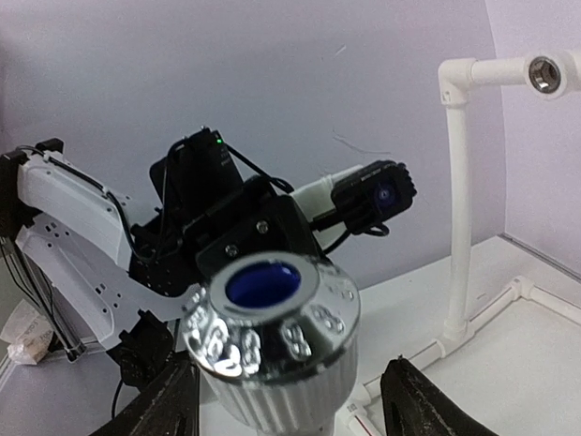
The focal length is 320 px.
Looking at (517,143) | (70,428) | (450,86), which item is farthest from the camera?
(517,143)

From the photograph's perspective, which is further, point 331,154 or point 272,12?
point 331,154

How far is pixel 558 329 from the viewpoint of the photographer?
0.369m

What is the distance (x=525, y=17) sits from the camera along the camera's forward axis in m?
0.429

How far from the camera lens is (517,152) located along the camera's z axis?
590 mm

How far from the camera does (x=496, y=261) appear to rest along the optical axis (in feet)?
1.926

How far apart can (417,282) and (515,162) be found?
364 mm

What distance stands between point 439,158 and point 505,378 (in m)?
0.429

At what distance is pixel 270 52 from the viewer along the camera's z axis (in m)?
0.482

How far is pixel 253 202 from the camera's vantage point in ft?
0.659

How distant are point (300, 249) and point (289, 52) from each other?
16.96 inches

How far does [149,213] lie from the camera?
30.1 centimetres

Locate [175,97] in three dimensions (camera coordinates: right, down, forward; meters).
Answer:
(-0.186, -0.195, 0.477)

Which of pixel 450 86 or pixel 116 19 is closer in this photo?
pixel 450 86

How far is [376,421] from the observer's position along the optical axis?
1.137 ft

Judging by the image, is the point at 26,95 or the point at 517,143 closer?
the point at 26,95

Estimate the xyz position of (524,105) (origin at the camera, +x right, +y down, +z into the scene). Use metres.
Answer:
(0.491, -0.235, 0.527)

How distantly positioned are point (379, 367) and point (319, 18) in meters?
0.568

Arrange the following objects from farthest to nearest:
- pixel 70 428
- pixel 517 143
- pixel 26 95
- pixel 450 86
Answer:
pixel 517 143 > pixel 26 95 > pixel 70 428 > pixel 450 86

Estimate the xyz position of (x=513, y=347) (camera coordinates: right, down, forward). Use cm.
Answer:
(33.6, 19.5, 38.1)

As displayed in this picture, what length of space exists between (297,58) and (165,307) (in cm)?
52.0

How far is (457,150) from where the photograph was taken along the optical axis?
0.314 meters

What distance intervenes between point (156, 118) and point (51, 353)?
1.915 feet
